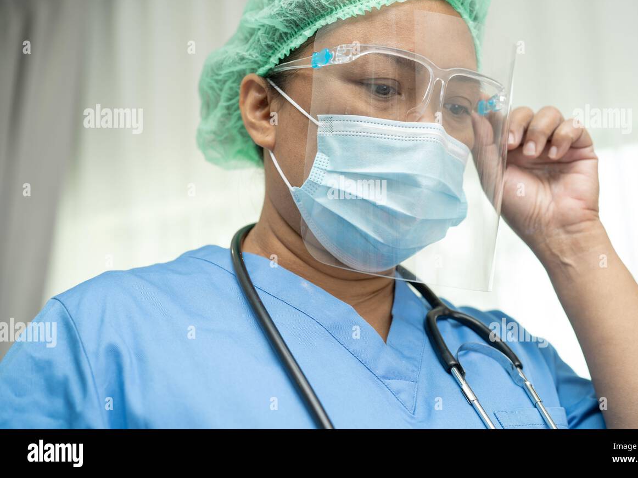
The photo places the clear plastic face shield @ (406, 147) at a depth of 0.648 metres.
For the surgical mask @ (380, 188), the width is 0.144 metres.
The physical width of the clear plastic face shield @ (406, 147) comes out to 0.232 metres.
In camera coordinates, the surgical mask @ (380, 188) has a depth of 0.654 metres.
